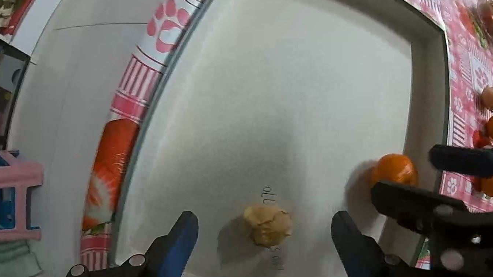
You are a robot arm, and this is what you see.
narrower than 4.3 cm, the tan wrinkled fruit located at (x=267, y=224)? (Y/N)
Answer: Y
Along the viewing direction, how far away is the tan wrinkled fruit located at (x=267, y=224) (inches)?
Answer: It's 4.9 in away.
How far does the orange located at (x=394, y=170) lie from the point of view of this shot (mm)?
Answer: It's roughly 136 mm from the lens.
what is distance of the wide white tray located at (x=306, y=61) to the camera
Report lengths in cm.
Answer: Looks like 16.3 cm.
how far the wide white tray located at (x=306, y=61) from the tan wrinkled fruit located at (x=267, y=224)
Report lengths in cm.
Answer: About 12.4 cm.
